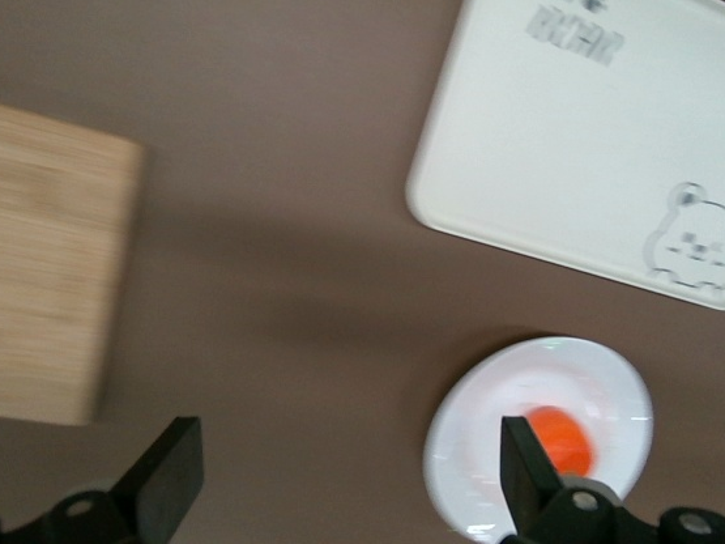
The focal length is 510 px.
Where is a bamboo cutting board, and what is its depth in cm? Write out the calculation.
Position in the image: (47, 183)
Opposite edges: (17, 418), (52, 120)
Size in pixels = √((52 - 17)² + (418 - 120)²) = 300 px
Physical size ≈ 23.7 cm
Depth = focal length · physical size / size in pixels = 510 · 23.7 / 300 = 40.3 cm
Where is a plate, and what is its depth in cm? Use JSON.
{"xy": [572, 374], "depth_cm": 49.4}
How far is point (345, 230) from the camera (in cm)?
43.4
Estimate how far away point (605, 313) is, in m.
0.499
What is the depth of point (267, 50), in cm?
39.5
